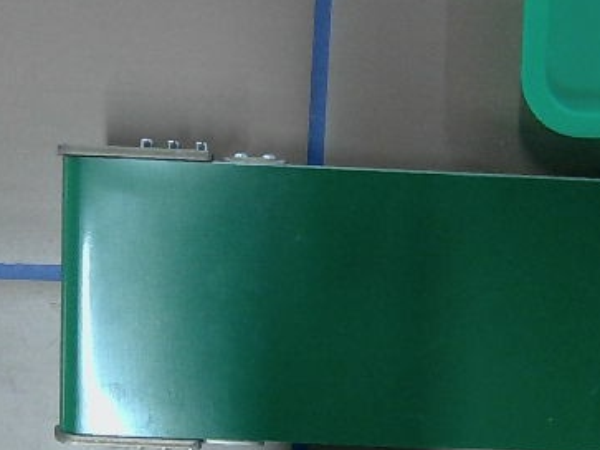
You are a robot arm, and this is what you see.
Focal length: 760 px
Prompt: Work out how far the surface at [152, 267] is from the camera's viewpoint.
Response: 40.3 cm from the camera.

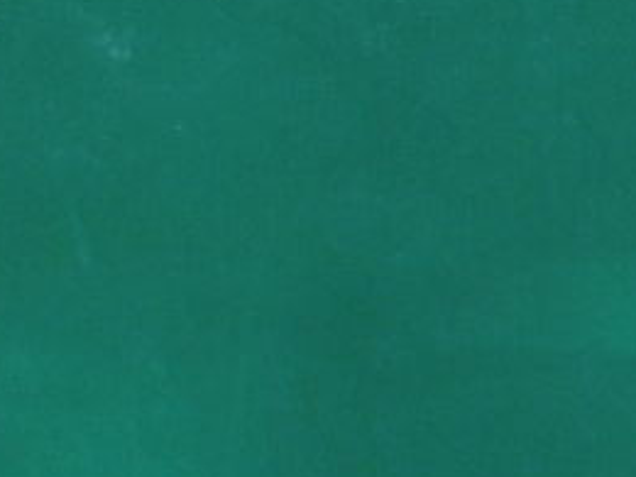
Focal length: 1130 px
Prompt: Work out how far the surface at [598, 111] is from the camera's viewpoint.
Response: 13.1 cm from the camera.

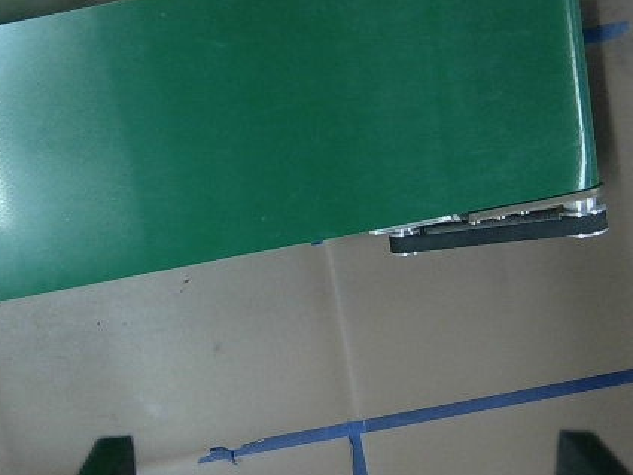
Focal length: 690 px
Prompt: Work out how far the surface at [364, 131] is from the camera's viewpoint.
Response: 37.5 cm from the camera.

